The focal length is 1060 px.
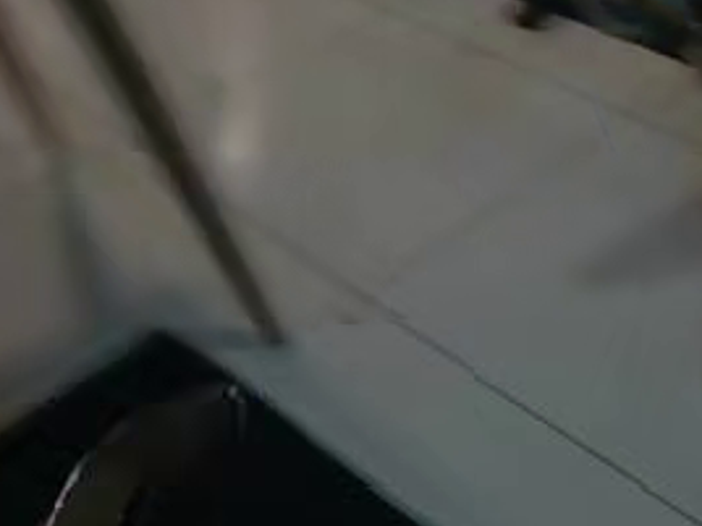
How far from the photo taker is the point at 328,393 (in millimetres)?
1182

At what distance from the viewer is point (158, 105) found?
108.1cm

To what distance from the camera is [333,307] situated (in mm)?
1290

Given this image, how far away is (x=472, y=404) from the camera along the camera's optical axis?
1145 millimetres

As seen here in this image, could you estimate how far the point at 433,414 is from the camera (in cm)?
113.9

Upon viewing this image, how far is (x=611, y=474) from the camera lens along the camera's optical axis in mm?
1049

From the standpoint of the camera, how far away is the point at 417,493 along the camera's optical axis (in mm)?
1061

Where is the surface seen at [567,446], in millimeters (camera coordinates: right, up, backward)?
(223, -188, -1084)

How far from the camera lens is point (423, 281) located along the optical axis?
1.302m

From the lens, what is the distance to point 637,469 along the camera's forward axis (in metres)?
1.050

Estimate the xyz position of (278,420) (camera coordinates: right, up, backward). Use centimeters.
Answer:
(-7.5, -16.7, -115.8)
